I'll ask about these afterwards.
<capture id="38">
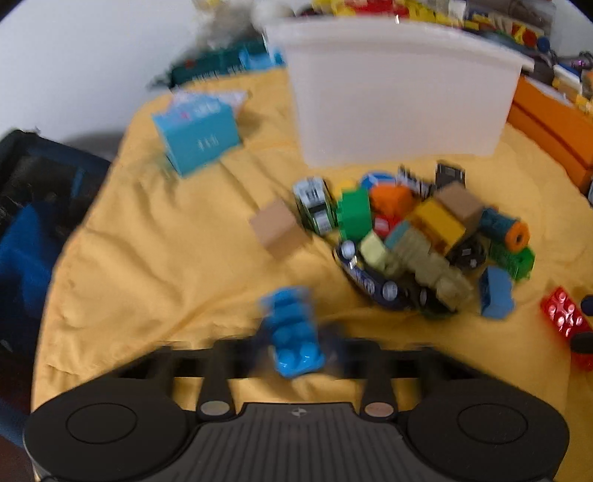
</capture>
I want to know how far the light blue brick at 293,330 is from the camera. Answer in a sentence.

The picture puts the light blue brick at 293,330 at a depth of 13.4 centimetres.

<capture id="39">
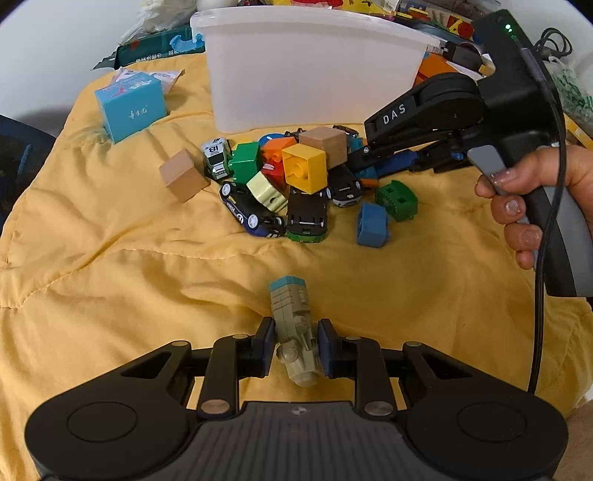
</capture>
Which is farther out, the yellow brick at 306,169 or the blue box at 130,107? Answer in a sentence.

Of the yellow brick at 306,169 and the blue box at 130,107, the more remote from the camera is the blue box.

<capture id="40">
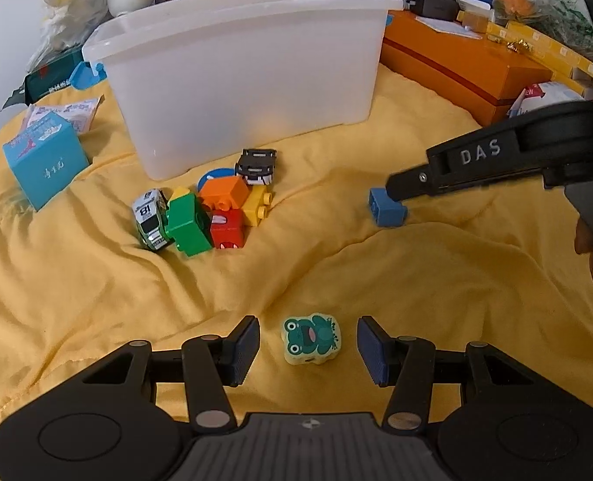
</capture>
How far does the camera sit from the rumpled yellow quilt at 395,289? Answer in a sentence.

The range from the camera to the rumpled yellow quilt at 395,289 is 19.5 centimetres.

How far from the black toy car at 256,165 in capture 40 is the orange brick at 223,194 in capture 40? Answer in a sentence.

A string stretched from the orange brick at 223,194 in capture 40 to the black toy car at 256,165 in capture 40 would measure 4.6 centimetres.

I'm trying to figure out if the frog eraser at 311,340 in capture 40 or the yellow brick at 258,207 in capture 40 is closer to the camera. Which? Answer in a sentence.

Comparing the frog eraser at 311,340 in capture 40 and the yellow brick at 258,207 in capture 40, the smaller distance from the camera belongs to the frog eraser.

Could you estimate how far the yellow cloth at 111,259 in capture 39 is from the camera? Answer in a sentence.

From where the picture was taken, the yellow cloth at 111,259 in capture 39 is about 17.1 centimetres away.

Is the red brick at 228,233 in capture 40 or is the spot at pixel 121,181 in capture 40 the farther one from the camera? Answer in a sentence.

Of the red brick at 228,233 in capture 40 and the spot at pixel 121,181 in capture 40, the one farther from the camera is the spot at pixel 121,181 in capture 40.

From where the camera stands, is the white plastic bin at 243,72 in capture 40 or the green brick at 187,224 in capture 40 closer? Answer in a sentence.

Between the white plastic bin at 243,72 in capture 40 and the green brick at 187,224 in capture 40, the one that comes first in depth is the green brick.

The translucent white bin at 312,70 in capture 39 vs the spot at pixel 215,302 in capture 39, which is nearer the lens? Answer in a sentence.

The nearer to the camera, of the translucent white bin at 312,70 in capture 39 and the spot at pixel 215,302 in capture 39, is the spot at pixel 215,302 in capture 39.

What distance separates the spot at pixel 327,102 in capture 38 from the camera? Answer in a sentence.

The camera sees the spot at pixel 327,102 in capture 38 at a depth of 20.8 centimetres.

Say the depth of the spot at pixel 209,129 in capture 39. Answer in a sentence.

Relative to the camera, the spot at pixel 209,129 in capture 39 sits at a depth of 27.7 centimetres.

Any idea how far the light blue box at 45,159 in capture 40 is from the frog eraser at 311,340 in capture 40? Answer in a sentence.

The distance from the light blue box at 45,159 in capture 40 to the frog eraser at 311,340 in capture 40 is 30.1 centimetres.

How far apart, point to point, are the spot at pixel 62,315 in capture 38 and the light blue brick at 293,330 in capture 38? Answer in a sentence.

From the spot at pixel 62,315 in capture 38 to the light blue brick at 293,330 in capture 38 it is 20.9 centimetres.

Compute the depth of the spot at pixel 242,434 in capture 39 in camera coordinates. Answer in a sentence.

The camera is separated from the spot at pixel 242,434 in capture 39 by 5.2 centimetres.

